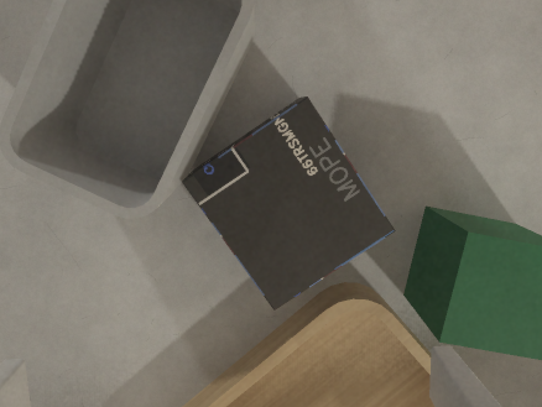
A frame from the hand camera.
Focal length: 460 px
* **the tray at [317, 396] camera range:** 28.0cm.
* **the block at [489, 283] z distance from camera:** 21.3cm.
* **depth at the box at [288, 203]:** 21.3cm.
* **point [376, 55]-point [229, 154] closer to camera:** Point [229, 154].
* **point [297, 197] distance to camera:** 21.3cm.
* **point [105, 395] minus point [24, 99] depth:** 10.3cm.
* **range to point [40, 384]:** 27.7cm.
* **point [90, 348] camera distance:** 27.3cm.
